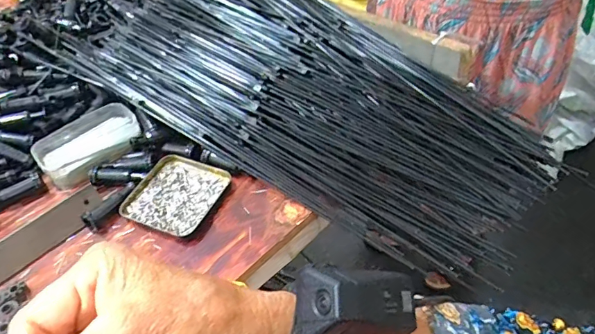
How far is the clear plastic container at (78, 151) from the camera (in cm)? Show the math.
Opposite edges: (42, 171), (136, 116)
Physical size: about 13.4 cm
Size in pixels = sqrt((136 - 42)^2 + (171 - 116)^2) = 109 px
Focal length: about 450 px
Depth = focal length * physical size / size in pixels = 450 * 13.4 / 109 = 55.3 cm
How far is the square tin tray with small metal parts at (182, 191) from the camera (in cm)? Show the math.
Opposite edges: (119, 213), (231, 176)
Physical size: about 13.3 cm
Size in pixels = sqrt((231 - 119)^2 + (213 - 176)^2) = 118 px
Depth = focal length * physical size / size in pixels = 450 * 13.3 / 118 = 50.7 cm
